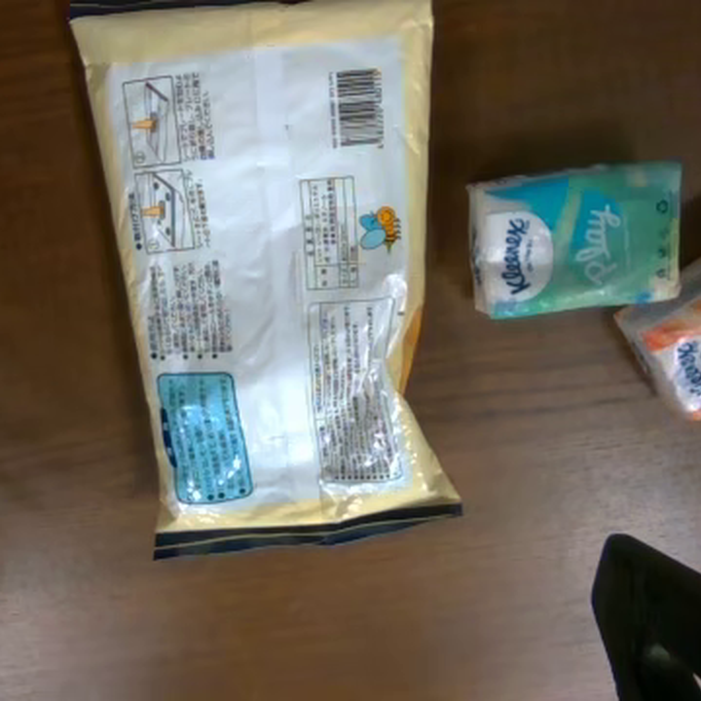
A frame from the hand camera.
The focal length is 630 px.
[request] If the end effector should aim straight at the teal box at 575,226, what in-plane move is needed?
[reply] Getting the TCP in line with the teal box at 575,226 takes 0.108 m right and 0.010 m up.
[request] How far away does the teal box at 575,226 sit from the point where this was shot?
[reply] The camera is separated from the teal box at 575,226 by 0.237 m.
